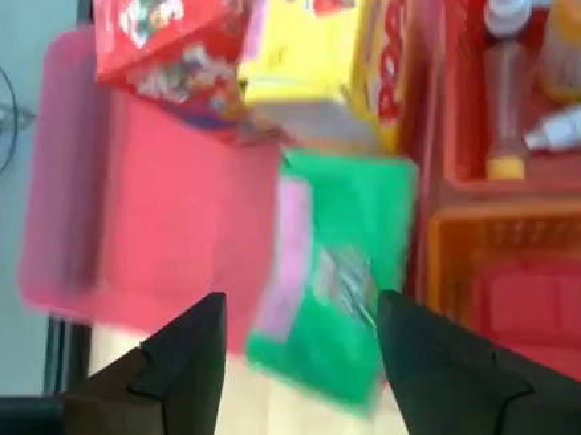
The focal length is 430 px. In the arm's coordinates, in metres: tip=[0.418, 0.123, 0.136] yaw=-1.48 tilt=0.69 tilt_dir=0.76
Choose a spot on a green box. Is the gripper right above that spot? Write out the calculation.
Green box: pixel (341, 287)
Where the gripper would land: (322, 306)
Gap right in the image ≈ 0.006 m
Gap up in the image ≈ 0.006 m
Image right, in the arm's axes = (cos(yaw), sin(yaw)) = (cos(-1.48), sin(-1.48)) = (0.091, -0.996)
Image up, in the arm's axes = (-sin(yaw), cos(yaw)) = (0.996, 0.091)
Move = gap right · image right + gap up · image up = 0.006 · (0.091, -0.996) + 0.006 · (0.996, 0.091) = (0.007, -0.005) m
New position = tip + move = (0.418, 0.123) + (0.007, -0.005) = (0.425, 0.118) m
Distance to move = √(0.007² + (-0.005)²) = 0.009 m
Lined up (within 0.02 m)? 0.009 < 0.02, so yes
